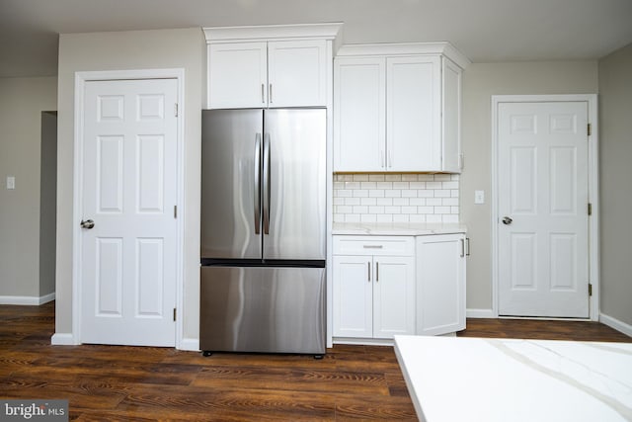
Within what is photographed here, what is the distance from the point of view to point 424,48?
3000mm

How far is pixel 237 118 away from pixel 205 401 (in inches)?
72.6

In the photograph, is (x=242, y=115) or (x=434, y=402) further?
(x=242, y=115)

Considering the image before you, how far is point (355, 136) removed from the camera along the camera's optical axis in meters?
3.11

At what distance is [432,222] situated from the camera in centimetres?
341

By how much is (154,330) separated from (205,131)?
1.56m

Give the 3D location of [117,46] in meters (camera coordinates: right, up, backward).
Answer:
(-1.55, 1.28, -2.77)

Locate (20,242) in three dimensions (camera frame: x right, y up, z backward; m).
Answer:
(-3.21, -0.34, -3.87)

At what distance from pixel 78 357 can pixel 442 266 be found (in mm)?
2793

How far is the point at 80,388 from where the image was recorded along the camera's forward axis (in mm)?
2105

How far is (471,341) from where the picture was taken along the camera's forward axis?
754 mm

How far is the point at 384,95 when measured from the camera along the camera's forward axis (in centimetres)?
306

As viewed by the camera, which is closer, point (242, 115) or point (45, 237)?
point (242, 115)

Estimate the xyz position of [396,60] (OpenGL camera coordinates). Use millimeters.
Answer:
(686, 1280, -3041)

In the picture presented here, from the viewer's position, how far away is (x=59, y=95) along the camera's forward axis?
9.27 feet

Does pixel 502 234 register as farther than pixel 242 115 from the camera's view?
Yes

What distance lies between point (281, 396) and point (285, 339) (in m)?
0.56

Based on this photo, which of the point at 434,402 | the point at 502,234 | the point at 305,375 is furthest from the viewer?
the point at 502,234

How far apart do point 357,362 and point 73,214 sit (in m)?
2.43

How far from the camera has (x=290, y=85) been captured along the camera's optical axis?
274 centimetres

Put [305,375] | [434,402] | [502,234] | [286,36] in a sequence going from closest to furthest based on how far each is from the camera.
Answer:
[434,402] < [305,375] < [286,36] < [502,234]

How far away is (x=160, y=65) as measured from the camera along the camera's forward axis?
8.98ft

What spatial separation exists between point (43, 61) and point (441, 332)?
14.4ft
